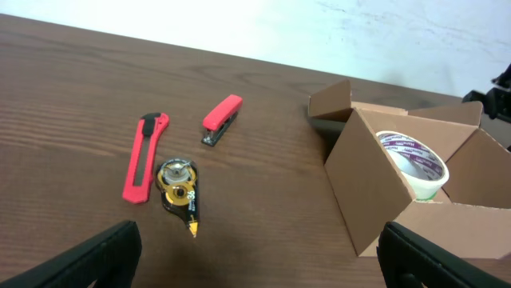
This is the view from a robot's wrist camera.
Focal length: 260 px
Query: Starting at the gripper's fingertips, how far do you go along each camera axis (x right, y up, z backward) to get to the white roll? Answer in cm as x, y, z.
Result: (20.1, 0.9, -21.9)
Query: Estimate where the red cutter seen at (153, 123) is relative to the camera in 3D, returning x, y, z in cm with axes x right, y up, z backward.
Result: (-13.7, 2.8, -34.3)
